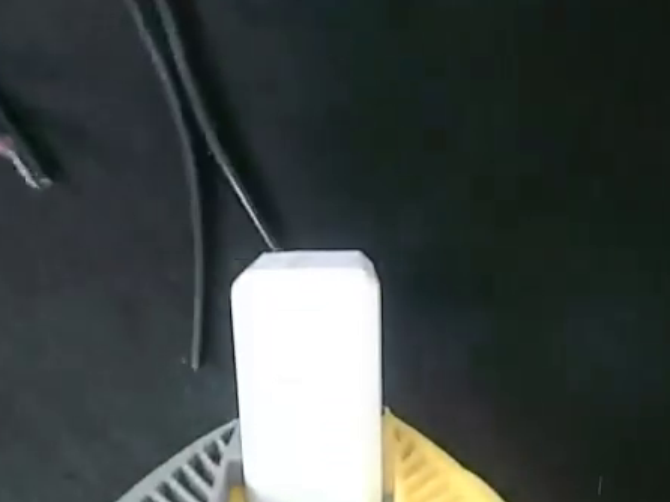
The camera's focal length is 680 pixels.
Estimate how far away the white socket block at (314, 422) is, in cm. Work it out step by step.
True size ~ 2.2 cm
Endpoints: (240, 426), (380, 419)
Size in the image = sqrt((380 - 240)**2 + (426 - 419)**2) = 140 px
Depth = focal length * true size / size in the image = 680 * 2.2 / 140 = 10.7 cm
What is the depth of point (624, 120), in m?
0.142
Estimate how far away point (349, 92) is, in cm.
14.3
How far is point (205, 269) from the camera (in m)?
0.157
